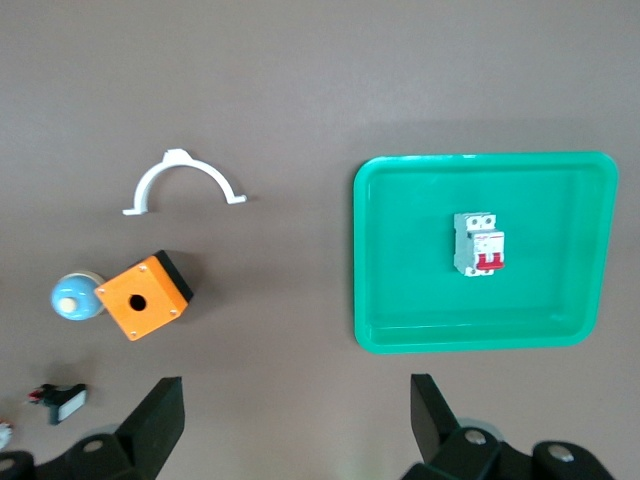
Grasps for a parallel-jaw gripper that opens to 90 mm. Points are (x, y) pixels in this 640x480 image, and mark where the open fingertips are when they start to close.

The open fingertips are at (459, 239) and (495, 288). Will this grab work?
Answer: No

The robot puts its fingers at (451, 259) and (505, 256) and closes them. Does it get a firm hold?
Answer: Yes

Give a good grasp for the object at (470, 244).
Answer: [[451, 253], [506, 241]]

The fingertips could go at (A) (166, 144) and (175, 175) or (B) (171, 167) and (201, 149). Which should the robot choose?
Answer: A

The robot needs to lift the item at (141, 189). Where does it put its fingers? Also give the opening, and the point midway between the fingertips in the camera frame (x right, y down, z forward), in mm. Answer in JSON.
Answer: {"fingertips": [[175, 141], [181, 174]], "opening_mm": 40, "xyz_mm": [-179, -104, 478]}

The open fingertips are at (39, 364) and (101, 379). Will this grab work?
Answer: No

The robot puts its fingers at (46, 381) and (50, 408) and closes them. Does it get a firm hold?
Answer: Yes

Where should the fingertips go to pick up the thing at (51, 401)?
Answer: [[57, 380], [65, 422]]

